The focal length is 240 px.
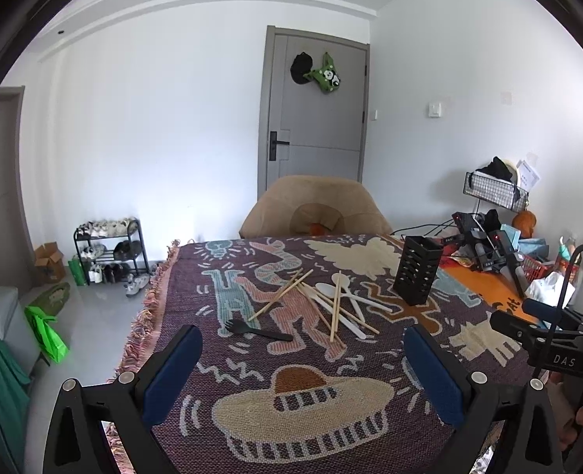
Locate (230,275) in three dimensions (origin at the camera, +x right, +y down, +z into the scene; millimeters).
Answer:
(-135, 83, 516)

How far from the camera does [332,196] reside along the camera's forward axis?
3.101 ft

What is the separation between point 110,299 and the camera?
144.6 centimetres

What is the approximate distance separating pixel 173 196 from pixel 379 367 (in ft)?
6.157

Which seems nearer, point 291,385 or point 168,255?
point 291,385

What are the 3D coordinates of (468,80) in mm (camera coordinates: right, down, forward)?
(855, -805, 757)

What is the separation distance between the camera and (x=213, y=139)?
166.1cm

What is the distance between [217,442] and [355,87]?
7.247 ft

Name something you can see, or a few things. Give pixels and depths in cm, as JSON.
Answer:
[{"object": "black fork", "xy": [256, 330], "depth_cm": 35.6}]

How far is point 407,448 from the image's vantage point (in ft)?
0.543

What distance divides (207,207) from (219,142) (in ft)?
1.719

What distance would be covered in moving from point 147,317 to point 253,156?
63.62 inches

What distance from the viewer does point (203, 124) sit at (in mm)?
1599

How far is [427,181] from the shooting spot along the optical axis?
1.208 m

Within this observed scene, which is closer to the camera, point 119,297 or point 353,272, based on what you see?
point 353,272

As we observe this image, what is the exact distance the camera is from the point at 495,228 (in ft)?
2.102

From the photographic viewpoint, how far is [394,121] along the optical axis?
4.738ft

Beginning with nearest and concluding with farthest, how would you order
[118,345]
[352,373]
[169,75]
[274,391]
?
[274,391] → [352,373] → [118,345] → [169,75]
